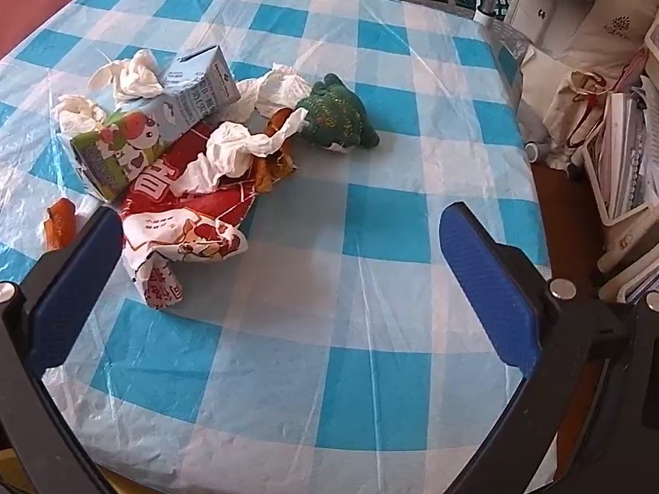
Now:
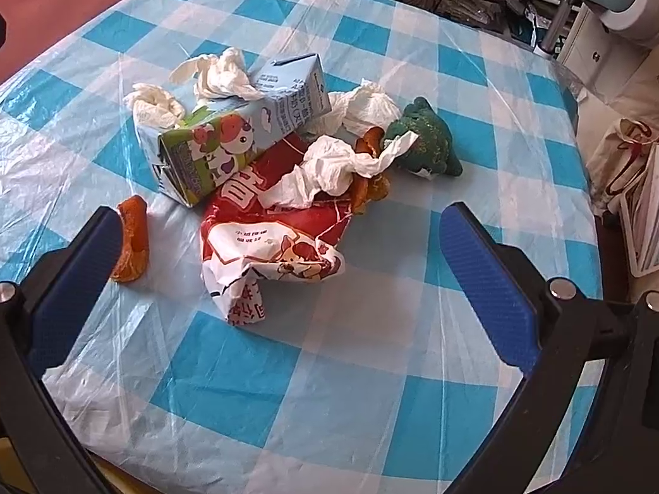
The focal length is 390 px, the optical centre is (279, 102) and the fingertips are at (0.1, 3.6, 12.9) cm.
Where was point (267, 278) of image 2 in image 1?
[172, 260]
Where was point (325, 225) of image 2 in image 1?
[227, 206]
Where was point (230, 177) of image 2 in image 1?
[141, 171]
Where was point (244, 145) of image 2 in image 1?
[150, 140]
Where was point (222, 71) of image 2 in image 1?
[130, 73]
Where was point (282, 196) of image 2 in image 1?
[189, 183]
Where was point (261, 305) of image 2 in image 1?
[176, 286]
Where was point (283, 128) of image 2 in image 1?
[188, 119]
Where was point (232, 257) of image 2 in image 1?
[139, 243]
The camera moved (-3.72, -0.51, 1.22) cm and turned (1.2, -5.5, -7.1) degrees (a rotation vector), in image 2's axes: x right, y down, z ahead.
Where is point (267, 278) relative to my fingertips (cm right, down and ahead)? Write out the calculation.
In image 1: (172, 260)
Lens distortion: too large to triangulate
Estimated depth ≈ 15.5 cm
Right of the camera ≈ -0.5 cm
Down from the camera ≈ 7.5 cm
Offset = (right, down, depth) − fingertips = (-0.5, 7.5, 15.5) − (0.1, 3.6, 12.9) = (-0.6, 3.9, 2.6) cm
Is that point where the fingertips would close? no
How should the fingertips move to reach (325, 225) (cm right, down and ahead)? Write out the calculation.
In image 1: (227, 206)
Lens distortion: small
Without the rotation = (227, 206) rotated by (-1.2, 5.5, 7.1) degrees = (252, 209)
Parallax in x = 252 − 325 = -73 px
Pixels from centre = 252 − 279 = -27 px
Depth = (focal length × move right − pixels from centre × move ahead) / parallax = (390 × (-3.72) − (-27) × 1.22) / (-73) = (-1450.8 − (-32.94)) / (-73) = -1417.86 / (-73) = 19.4 cm
Right of the camera ≈ 2.4 cm
Down from the camera ≈ 6.4 cm
Offset = (right, down, depth) − fingertips = (2.4, 6.4, 19.4) − (0.1, 3.6, 12.9) = (2.3, 2.8, 6.5) cm
Is that point where the fingertips would close? no
